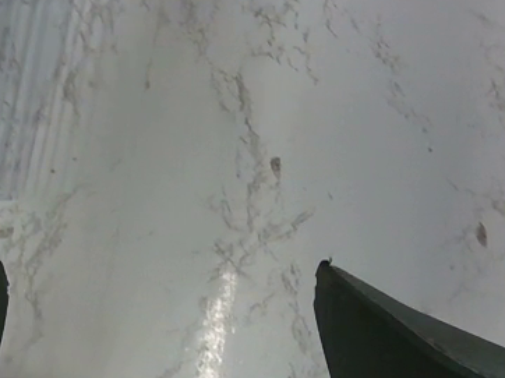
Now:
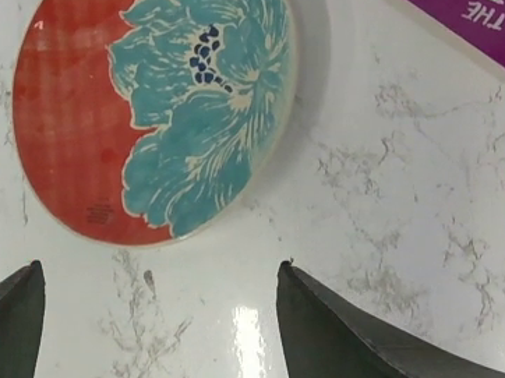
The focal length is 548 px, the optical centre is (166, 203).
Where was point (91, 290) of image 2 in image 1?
[207, 166]
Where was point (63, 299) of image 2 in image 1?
[173, 170]
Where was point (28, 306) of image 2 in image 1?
on the gripper
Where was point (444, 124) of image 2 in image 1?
out of view
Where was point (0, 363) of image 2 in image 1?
on the gripper
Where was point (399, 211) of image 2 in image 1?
out of view
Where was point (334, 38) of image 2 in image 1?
out of view
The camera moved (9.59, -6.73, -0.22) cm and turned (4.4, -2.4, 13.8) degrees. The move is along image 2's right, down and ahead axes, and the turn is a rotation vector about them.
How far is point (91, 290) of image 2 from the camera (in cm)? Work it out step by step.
In image 1: (207, 166)
Lens distortion: small
Without the rotation = (207, 166) rotated by (-4.4, 2.4, -13.8) degrees = (225, 196)
Disparity in x = 225 - 91 = 134 px
Pixels from centre = 225 - 166 = 59 px
Depth = (focal length × move right - pixels from centre × move ahead) / disparity = (548 × 9.59 - 59 × (-0.22)) / 134 = (5255.32 - (-12.98)) / 134 = 5268.3 / 134 = 39.3 cm
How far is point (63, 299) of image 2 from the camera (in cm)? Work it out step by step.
In image 1: (173, 170)
Lens distortion: small
Without the rotation = (173, 170) rotated by (-4.4, 2.4, -13.8) degrees = (193, 208)
Disparity in x = 193 - 63 = 130 px
Pixels from centre = 193 - 166 = 27 px
Depth = (focal length × move right - pixels from centre × move ahead) / disparity = (548 × 9.59 - 27 × (-0.22)) / 130 = (5255.32 - (-5.94)) / 130 = 5261.26 / 130 = 40.5 cm
